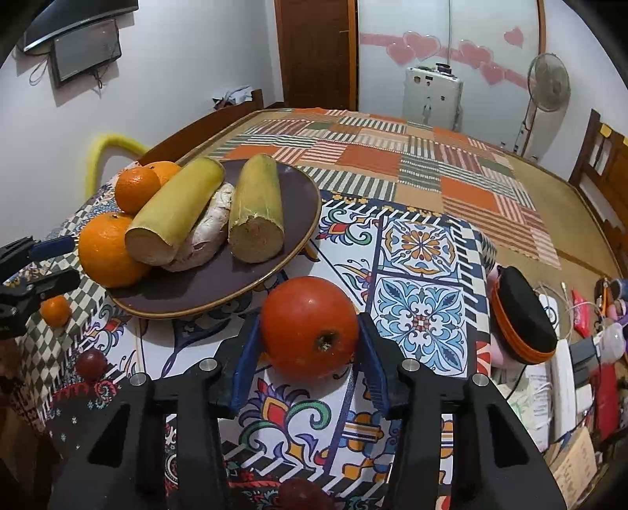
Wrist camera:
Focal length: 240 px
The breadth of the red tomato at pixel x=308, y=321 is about 4.3 cm.
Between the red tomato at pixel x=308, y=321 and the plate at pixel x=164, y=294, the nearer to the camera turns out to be the red tomato.
